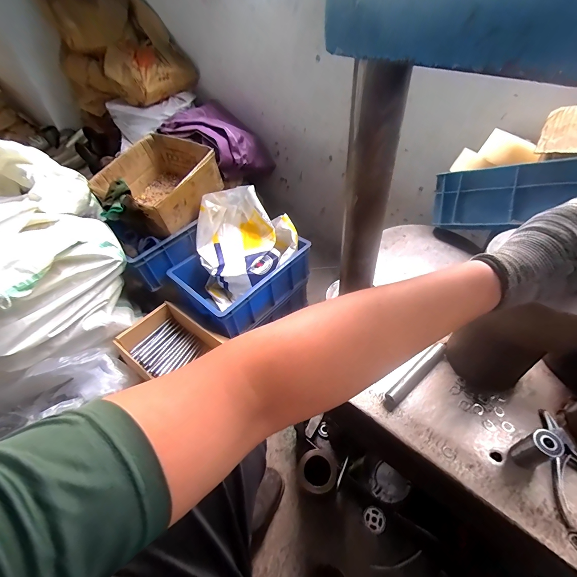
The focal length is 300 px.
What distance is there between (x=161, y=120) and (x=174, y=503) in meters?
1.307

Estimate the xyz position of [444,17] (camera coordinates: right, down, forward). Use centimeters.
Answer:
(11.6, -20.1, 22.3)

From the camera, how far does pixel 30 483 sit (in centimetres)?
16.6

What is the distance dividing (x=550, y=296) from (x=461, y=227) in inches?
16.64

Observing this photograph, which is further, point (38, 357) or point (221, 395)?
point (38, 357)

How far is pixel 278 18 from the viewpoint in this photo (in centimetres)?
98.7

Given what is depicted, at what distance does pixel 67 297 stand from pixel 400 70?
85.9cm

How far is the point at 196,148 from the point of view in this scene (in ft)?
3.367

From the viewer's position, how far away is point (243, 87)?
1.196 m

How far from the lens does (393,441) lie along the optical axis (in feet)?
2.548

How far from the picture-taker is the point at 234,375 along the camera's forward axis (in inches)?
9.11

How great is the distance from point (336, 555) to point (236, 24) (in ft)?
5.192

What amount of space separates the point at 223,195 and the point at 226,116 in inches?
19.13

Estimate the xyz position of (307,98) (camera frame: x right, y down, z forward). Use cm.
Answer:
(6.8, -67.1, 106.5)

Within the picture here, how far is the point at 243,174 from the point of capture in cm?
123.8

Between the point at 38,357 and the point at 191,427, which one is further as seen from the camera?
the point at 38,357

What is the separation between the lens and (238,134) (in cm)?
110.4

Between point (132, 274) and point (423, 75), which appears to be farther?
point (132, 274)

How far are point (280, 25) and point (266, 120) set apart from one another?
30.3 centimetres

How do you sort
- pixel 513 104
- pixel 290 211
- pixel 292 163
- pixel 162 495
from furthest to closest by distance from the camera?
pixel 290 211
pixel 292 163
pixel 513 104
pixel 162 495

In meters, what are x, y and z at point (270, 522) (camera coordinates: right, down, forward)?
(-0.045, 0.571, 0.734)

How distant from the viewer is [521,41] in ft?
0.644

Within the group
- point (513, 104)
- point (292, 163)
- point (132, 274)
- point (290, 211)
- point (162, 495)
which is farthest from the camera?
point (290, 211)
